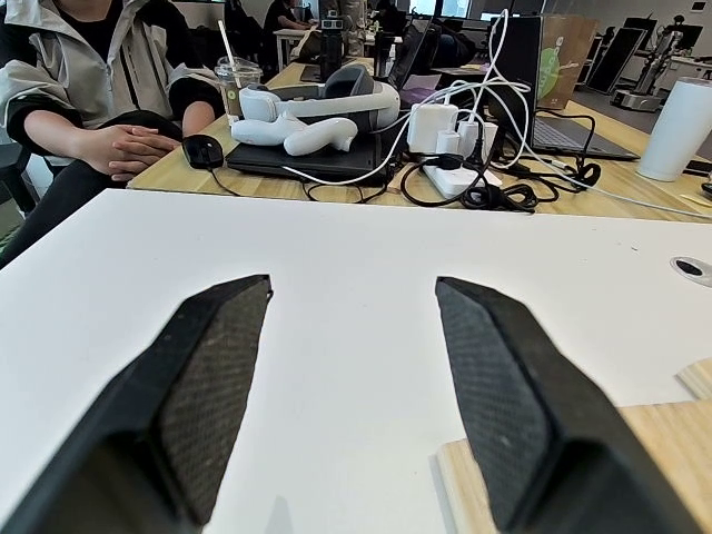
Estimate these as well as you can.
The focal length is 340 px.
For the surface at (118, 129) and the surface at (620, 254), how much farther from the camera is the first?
about 20.6 centimeters

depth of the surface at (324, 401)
about 23.4 centimeters

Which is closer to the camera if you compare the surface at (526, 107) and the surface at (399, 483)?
the surface at (399, 483)

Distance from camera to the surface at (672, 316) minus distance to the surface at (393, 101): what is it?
about -30.3 centimeters

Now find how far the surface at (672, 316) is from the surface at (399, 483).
about 32.0 centimeters

